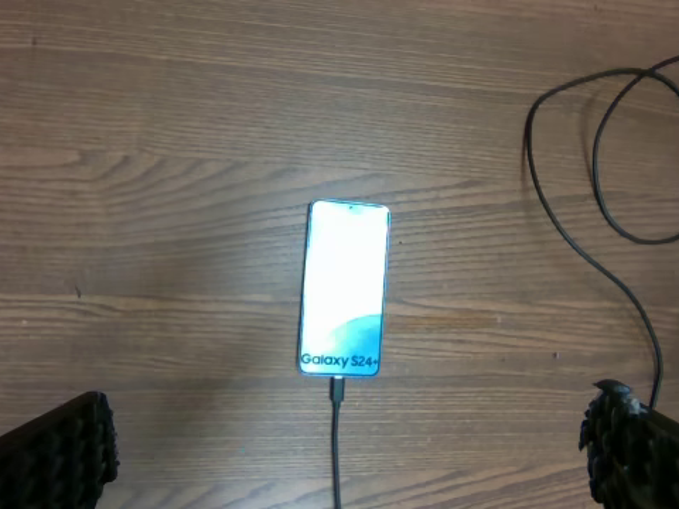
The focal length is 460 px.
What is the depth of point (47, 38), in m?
0.389
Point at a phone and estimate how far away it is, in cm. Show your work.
Pixel: (345, 262)
Edges: (338, 375), (350, 203)
Size in pixels = sqrt((350 - 338)**2 + (375 - 203)**2) = 172 px
Real size ~ 15.6 cm
Depth = focal length * real size / size in pixels = 460 * 15.6 / 172 = 41.7 cm
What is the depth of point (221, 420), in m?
0.397
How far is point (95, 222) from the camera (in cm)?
38.7
